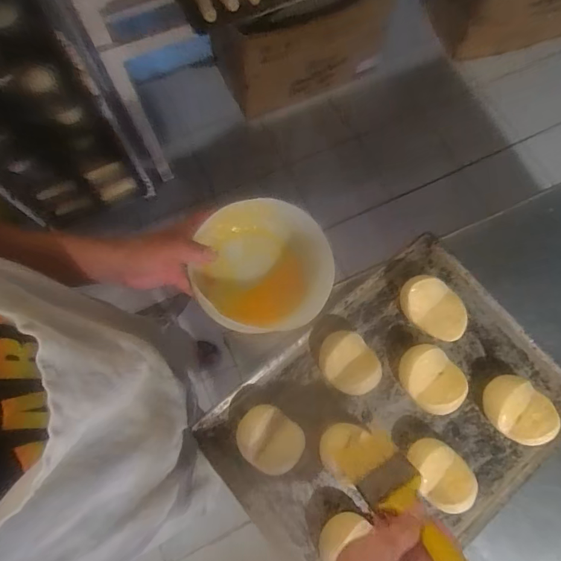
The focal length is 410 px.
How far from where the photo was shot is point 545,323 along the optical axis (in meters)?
0.598

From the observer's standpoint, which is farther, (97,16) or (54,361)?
(97,16)

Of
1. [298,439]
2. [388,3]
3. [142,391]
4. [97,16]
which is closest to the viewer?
[142,391]

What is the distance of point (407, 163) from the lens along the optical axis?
5.721ft

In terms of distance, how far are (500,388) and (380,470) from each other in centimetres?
20.9

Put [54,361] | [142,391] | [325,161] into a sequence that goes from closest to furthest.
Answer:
[54,361] < [142,391] < [325,161]

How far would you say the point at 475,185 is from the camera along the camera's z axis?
155.0 cm

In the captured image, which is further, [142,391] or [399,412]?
[399,412]

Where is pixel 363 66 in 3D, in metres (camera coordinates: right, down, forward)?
(0.340, -0.877, 1.665)

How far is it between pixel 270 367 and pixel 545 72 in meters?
1.900

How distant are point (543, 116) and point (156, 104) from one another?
1609 millimetres

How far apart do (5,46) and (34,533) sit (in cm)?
102.3

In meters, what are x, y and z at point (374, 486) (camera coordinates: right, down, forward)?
(0.100, 0.219, 0.432)

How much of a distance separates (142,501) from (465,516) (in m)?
0.401

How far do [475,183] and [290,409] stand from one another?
134.8cm

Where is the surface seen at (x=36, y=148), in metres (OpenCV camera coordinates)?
(-0.658, -0.355, 1.095)

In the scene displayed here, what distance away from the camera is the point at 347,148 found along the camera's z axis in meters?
1.745

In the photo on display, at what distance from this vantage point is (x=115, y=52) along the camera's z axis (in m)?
1.019

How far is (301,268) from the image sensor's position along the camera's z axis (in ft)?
1.677

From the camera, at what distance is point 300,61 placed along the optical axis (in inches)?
56.78

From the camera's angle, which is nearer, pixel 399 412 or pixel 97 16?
pixel 399 412

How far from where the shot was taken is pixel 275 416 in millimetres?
523

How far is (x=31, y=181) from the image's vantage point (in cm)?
119.1
